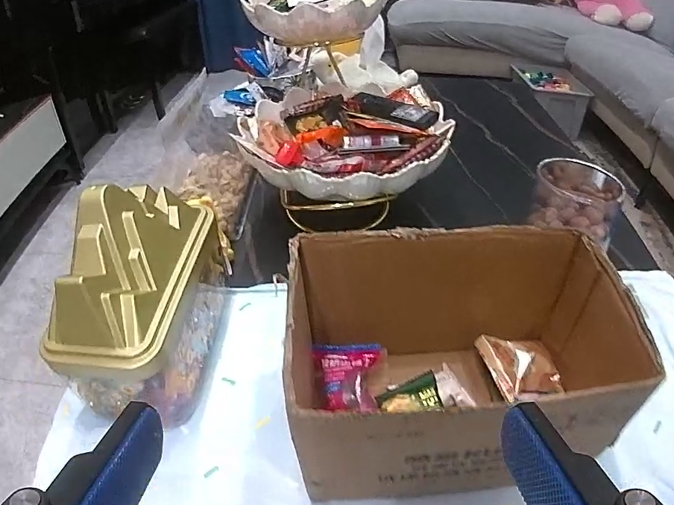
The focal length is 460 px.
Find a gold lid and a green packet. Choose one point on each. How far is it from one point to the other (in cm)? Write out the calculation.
Gold lid: pixel (140, 240), depth ≈ 35.5 cm
Green packet: pixel (413, 395), depth ≈ 35.8 cm
Difference in the image plane ≈ 25.6 cm
Depth difference = 35.8 − 35.5 = 0.3 cm
Total distance = √(difference in the image plane² + depth difference²) = √(25.6² + 0.3²) = 25.6 cm
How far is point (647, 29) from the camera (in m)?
1.587
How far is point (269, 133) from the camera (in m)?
0.548
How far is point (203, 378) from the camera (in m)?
0.426
